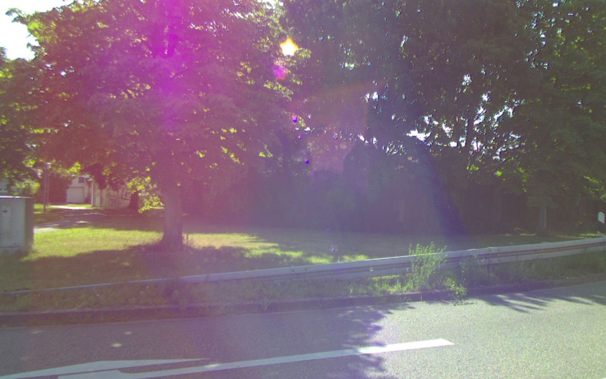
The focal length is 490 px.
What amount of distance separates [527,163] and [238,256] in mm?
13413

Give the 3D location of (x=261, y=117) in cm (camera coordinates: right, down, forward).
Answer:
(-90, -153, 1082)

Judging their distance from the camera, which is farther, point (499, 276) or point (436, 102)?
point (436, 102)

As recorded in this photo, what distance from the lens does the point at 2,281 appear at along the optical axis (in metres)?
7.87

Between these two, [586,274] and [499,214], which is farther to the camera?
[499,214]

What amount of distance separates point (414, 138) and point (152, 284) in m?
12.5

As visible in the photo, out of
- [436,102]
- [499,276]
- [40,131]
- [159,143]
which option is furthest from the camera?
[436,102]

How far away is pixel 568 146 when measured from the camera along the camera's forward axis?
17555 mm

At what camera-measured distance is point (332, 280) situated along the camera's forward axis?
807 centimetres

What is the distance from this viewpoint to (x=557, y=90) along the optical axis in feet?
56.3

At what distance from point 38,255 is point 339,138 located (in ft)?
50.0

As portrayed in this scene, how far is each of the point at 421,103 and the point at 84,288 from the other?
1549 cm

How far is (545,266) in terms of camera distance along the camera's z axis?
32.0 ft

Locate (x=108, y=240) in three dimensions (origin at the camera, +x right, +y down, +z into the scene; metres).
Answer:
(-5.55, 1.42, 14.04)

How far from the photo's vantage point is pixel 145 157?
1153 cm

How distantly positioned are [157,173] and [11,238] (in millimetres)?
3616

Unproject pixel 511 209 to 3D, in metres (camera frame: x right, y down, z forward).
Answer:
(10.44, 0.98, 23.87)

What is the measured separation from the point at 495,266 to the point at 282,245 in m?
5.91

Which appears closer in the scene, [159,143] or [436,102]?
[159,143]

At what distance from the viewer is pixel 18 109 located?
1068 cm

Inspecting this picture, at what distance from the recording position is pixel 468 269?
338 inches

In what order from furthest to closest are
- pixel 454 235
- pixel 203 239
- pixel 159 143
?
pixel 454 235
pixel 203 239
pixel 159 143

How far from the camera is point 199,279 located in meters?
7.61
